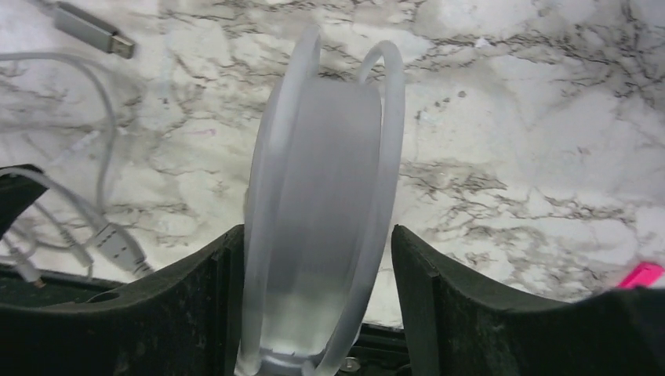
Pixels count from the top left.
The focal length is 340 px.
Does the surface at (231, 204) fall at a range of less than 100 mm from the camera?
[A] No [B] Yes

A

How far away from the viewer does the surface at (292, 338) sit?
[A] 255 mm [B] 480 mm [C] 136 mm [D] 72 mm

C

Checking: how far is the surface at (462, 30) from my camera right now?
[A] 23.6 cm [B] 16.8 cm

A

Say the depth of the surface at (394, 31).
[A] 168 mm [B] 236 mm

B

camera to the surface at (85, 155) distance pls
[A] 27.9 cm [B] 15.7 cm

A

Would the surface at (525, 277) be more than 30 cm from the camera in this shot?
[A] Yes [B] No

A

